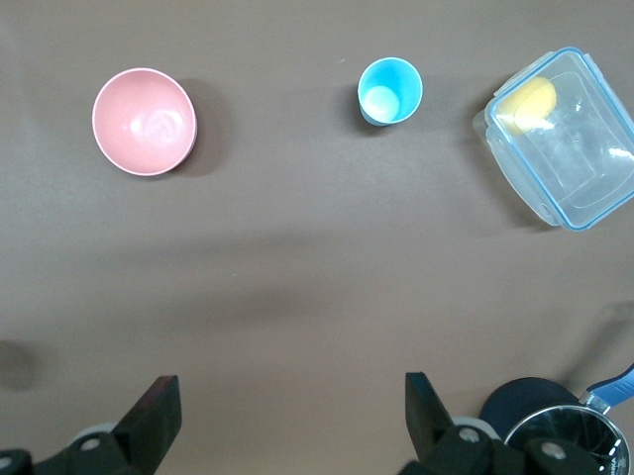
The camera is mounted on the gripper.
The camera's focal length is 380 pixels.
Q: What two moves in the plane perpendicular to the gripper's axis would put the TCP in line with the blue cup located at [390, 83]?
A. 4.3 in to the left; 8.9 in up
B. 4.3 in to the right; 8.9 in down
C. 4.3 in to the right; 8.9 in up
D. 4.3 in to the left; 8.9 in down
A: C. 4.3 in to the right; 8.9 in up
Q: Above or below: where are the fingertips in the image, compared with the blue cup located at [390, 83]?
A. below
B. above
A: A. below
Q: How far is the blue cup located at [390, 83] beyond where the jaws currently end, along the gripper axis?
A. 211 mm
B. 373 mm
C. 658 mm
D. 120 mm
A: B. 373 mm
